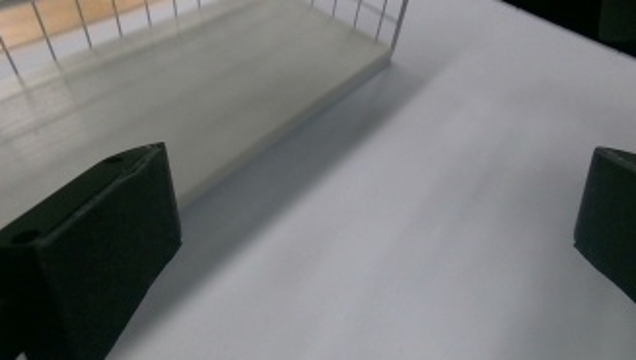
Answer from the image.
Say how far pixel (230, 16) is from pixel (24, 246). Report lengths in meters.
0.353 meters.
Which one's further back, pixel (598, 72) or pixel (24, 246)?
Pixel (598, 72).
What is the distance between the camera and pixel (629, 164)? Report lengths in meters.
0.074 meters.
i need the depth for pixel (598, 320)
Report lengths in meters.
0.234 meters.
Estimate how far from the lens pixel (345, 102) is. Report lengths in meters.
0.338 meters.
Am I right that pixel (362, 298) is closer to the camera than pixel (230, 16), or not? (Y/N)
Y.
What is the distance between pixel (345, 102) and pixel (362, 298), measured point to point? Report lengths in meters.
0.167 meters.
